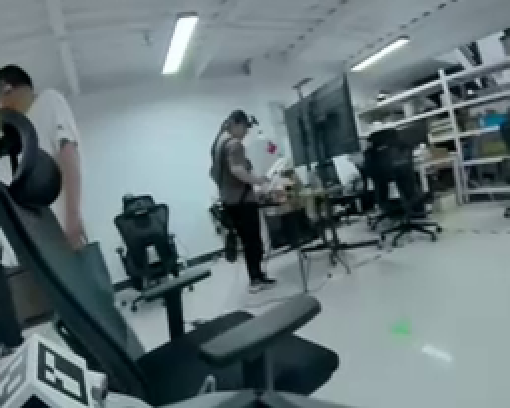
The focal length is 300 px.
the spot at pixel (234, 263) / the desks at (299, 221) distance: 98cm
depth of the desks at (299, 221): 377cm
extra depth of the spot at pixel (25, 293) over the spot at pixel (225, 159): 43cm
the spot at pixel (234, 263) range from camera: 367cm
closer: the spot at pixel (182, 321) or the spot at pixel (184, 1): the spot at pixel (182, 321)
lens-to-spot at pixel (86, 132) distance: 363cm
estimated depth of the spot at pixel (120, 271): 371cm
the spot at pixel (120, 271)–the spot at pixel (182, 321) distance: 317cm
